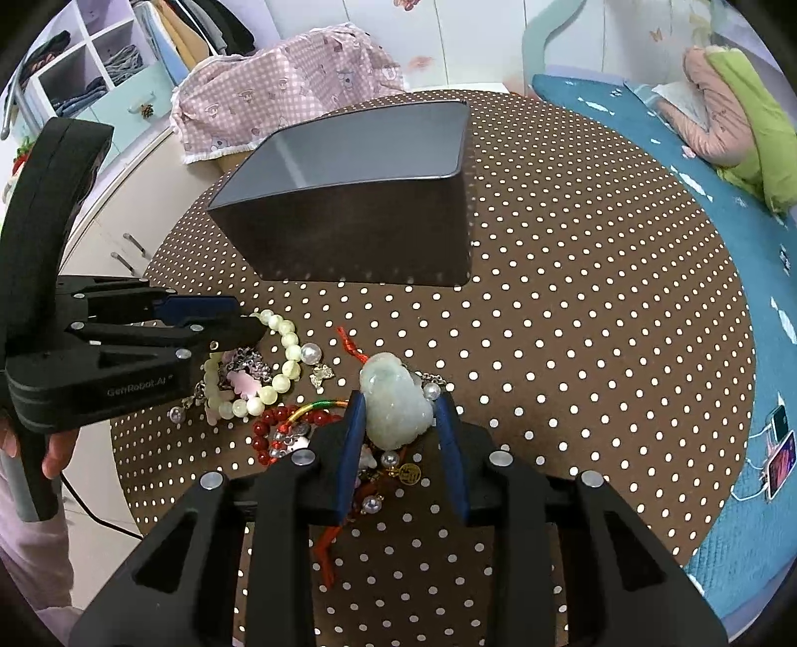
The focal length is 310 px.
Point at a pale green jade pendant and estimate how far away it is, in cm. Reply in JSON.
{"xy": [395, 407], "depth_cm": 11.1}
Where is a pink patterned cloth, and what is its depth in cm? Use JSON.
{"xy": [284, 110], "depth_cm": 68.1}
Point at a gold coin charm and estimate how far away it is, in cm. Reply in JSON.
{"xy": [409, 472], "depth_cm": 11.6}
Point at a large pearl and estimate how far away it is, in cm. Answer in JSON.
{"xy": [310, 352], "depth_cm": 14.9}
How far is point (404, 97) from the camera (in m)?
0.329
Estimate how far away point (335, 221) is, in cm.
13.4
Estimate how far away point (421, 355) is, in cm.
14.4
